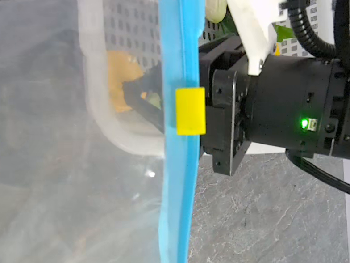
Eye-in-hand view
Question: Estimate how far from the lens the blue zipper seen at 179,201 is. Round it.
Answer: 9 cm or so.

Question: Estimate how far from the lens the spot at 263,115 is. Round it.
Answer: 19 cm or so.

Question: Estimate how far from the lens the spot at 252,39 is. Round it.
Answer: 19 cm or so.

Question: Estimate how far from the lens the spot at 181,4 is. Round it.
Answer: 9 cm or so.

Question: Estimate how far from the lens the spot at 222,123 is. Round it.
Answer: 18 cm or so.

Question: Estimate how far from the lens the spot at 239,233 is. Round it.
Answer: 42 cm or so.

